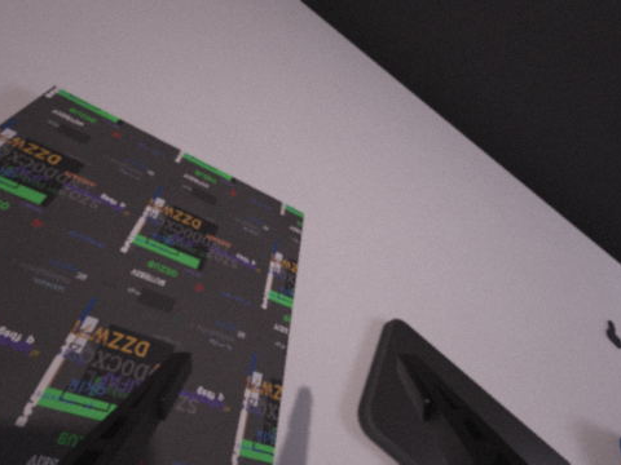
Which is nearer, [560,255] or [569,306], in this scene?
[569,306]

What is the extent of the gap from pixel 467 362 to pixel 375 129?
10.29 inches

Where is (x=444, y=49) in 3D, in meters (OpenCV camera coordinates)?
(0.222, -0.304, 0.593)

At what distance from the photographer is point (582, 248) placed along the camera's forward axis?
58.1cm

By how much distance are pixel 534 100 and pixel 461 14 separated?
18.8cm

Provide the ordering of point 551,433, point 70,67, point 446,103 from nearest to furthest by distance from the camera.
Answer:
point 70,67 → point 551,433 → point 446,103

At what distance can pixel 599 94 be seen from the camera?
0.573m

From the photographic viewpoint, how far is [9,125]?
0.147 meters

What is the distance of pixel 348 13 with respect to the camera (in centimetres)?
59.9

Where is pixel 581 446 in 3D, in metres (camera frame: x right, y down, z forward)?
(0.193, 0.153, 0.259)

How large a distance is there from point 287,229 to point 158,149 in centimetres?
8.3

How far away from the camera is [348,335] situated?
19.9cm

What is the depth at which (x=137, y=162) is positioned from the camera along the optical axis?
0.570ft

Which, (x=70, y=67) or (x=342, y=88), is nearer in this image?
(x=70, y=67)

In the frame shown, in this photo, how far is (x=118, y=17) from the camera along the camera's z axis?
257 mm

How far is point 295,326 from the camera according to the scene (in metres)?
0.182

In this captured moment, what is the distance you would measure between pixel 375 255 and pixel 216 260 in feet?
0.430
